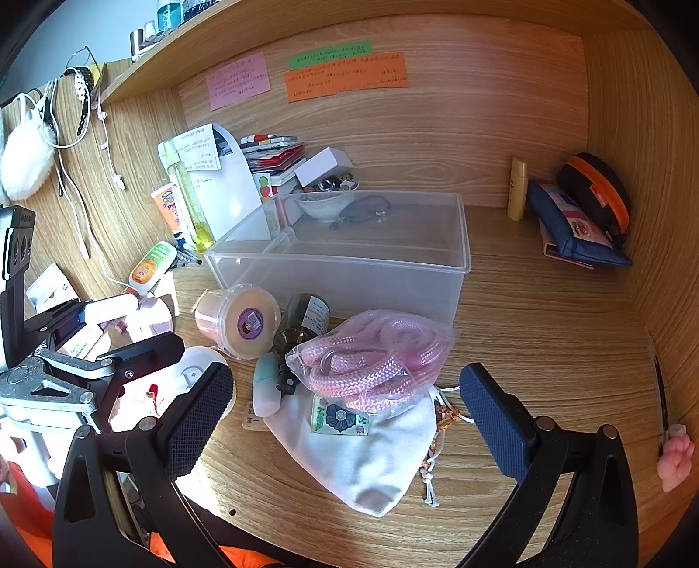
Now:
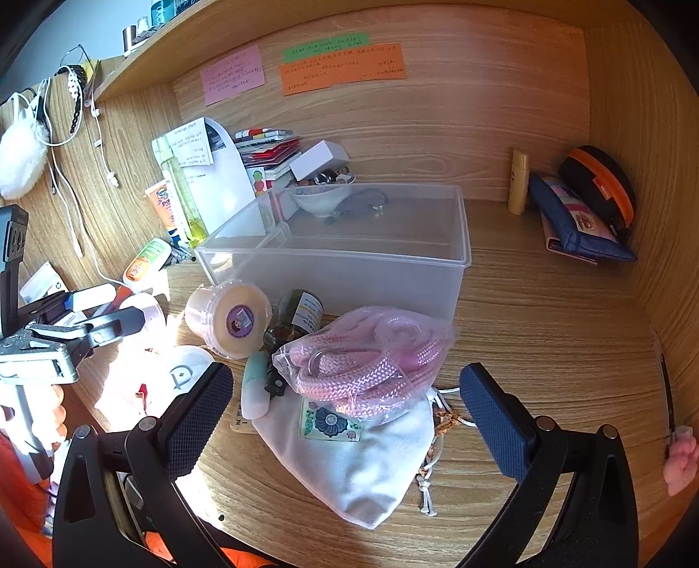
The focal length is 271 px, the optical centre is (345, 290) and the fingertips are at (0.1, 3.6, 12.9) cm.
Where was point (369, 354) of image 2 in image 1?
[376, 354]
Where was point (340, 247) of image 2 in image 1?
[344, 253]
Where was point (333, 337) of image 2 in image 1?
[343, 339]
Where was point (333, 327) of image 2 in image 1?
[340, 330]
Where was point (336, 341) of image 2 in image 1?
[345, 342]
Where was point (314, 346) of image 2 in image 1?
[326, 347]
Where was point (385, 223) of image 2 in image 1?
[388, 228]
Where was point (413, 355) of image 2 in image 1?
[416, 355]
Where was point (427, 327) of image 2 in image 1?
[429, 330]
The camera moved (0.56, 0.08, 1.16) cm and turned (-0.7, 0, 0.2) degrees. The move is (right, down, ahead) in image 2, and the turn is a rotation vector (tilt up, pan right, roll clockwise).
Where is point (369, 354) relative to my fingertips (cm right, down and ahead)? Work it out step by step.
Same point in image 1: (376, 354)
Lens distortion: small
Without the rotation = (376, 354) rotated by (0.7, 0, -0.2) degrees = (376, 350)
Shift in x = 376 - 369 = 7 px, too small to triangulate
Depth by eye ≈ 13.7 cm
Right of the camera = (x - centre x) · depth / focal length = (369 - 345) · 13.7 / 271 = 1.2 cm
Down from the camera = (y - centre y) · depth / focal length = (354 - 290) · 13.7 / 271 = 3.2 cm
From the fingertips = (right, down, depth) - fingertips = (1.2, 3.2, 13.7) - (0.1, 3.6, 12.9) = (1.1, -0.4, 0.8) cm
Would closing now pinch that exact spot? maybe
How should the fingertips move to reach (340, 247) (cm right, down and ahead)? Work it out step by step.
Same point in image 1: (344, 253)
Lens distortion: small
Without the rotation = (344, 253) rotated by (0.7, 0, -0.2) degrees = (344, 250)
Shift in x = 344 - 340 = 4 px, too small to triangulate
Depth by eye ≈ 34.3 cm
Right of the camera = (x - centre x) · depth / focal length = (340 - 345) · 34.3 / 271 = -0.6 cm
Down from the camera = (y - centre y) · depth / focal length = (247 - 290) · 34.3 / 271 = -5.4 cm
From the fingertips = (right, down, depth) - fingertips = (-0.6, -5.4, 34.3) - (0.1, 3.6, 12.9) = (-0.7, -9.0, 21.4) cm
Would closing now pinch that exact spot? no
